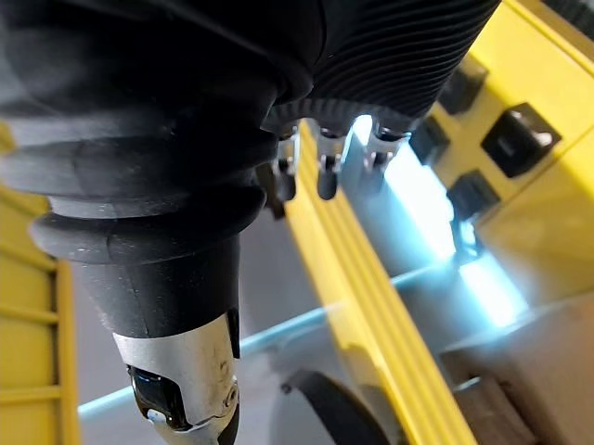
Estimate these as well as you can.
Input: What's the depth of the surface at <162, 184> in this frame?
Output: Its depth is about 5.3 centimeters.
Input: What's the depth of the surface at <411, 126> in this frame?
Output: Its depth is about 12.2 centimeters.
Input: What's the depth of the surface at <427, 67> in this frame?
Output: Its depth is about 8.4 centimeters.
